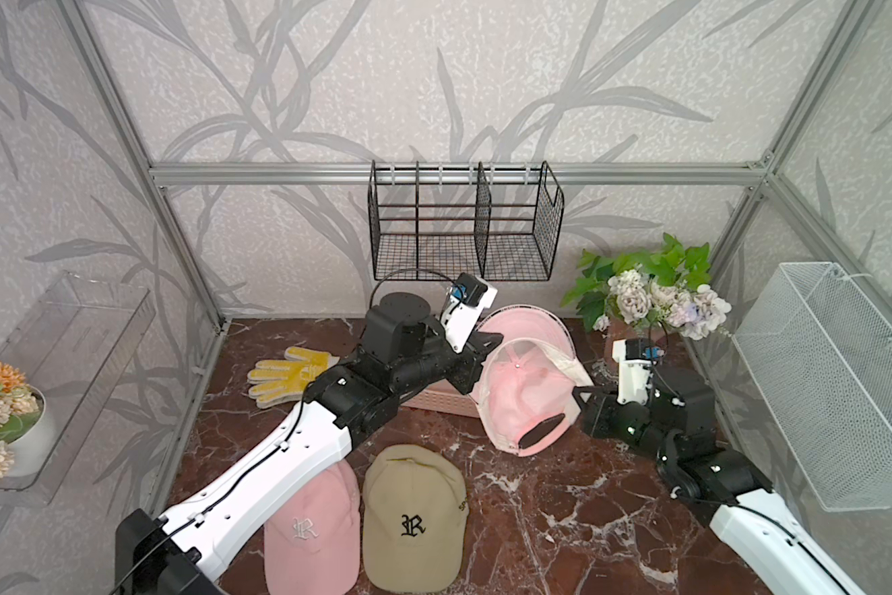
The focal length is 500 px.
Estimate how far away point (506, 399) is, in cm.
86.3
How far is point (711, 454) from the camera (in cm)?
58.6
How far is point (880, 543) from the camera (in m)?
0.751
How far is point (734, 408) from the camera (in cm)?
110.8
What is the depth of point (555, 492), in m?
0.944
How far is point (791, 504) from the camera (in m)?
0.937
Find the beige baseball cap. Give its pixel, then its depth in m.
(414, 502), 0.830 m
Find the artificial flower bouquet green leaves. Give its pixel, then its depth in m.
(669, 286), 0.870 m
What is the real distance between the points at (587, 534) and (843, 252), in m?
0.628
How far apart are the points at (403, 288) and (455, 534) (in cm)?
60.1
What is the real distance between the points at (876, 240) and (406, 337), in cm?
76.0
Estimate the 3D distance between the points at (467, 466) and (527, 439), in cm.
13.9
